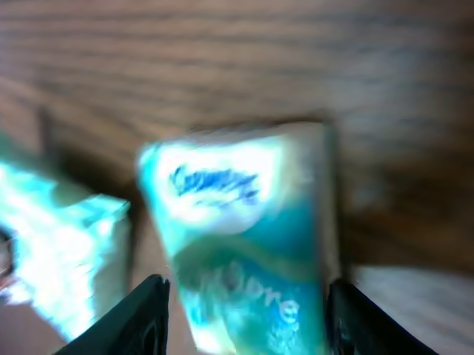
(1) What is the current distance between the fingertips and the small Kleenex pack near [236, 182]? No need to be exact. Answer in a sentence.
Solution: The gap between the jaw tips and the small Kleenex pack near [236, 182] is about 4 centimetres.
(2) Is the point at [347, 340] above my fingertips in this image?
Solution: No.
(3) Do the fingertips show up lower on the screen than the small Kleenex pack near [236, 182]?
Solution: Yes.
